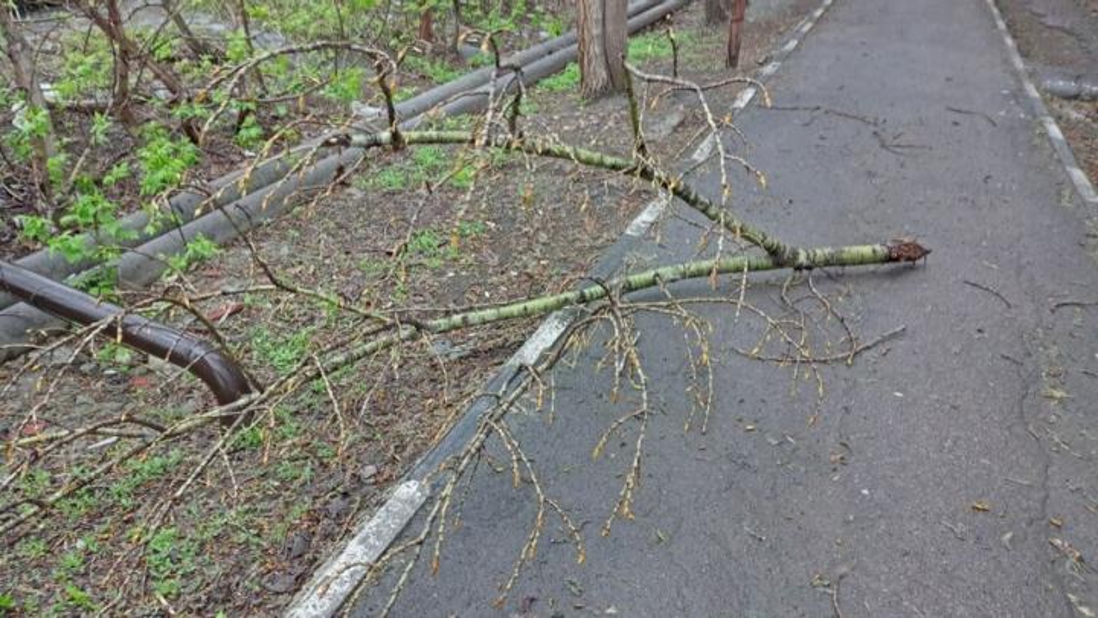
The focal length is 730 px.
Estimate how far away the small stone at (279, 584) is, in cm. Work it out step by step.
Edge pixels: (264, 583), (296, 583)
True size: about 12.0 cm
Apparent size = 296 - 264 = 32 px
Distance from the camera = focal length * true size / apparent size = 730 * 12.0 / 32 = 273.8 cm
